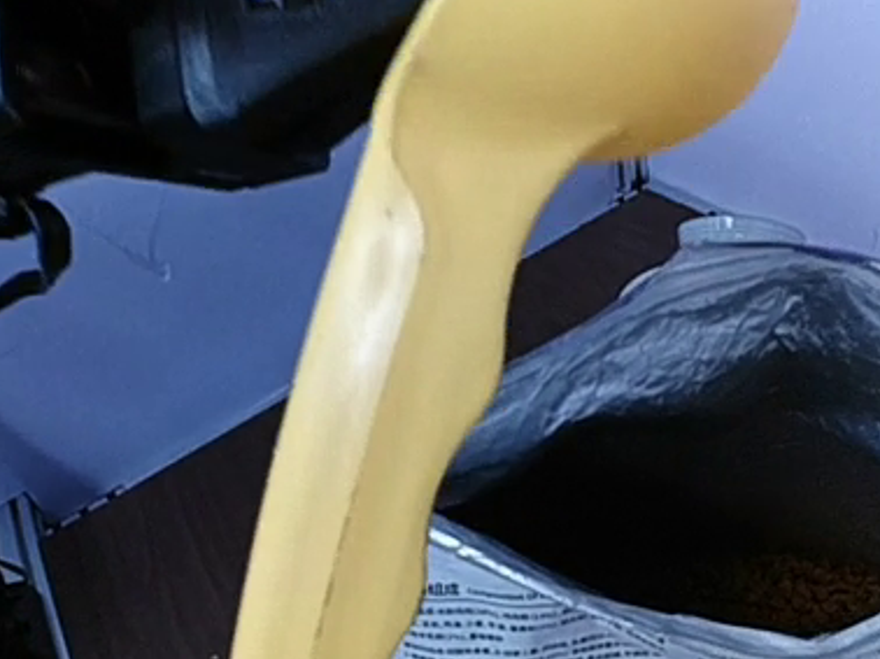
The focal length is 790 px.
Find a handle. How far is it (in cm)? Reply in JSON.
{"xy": [399, 373], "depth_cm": 9.0}
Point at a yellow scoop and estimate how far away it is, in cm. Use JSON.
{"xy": [611, 5], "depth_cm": 7.9}
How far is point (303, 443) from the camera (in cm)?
9.3
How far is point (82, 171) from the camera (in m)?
0.123
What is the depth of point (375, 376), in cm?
8.9
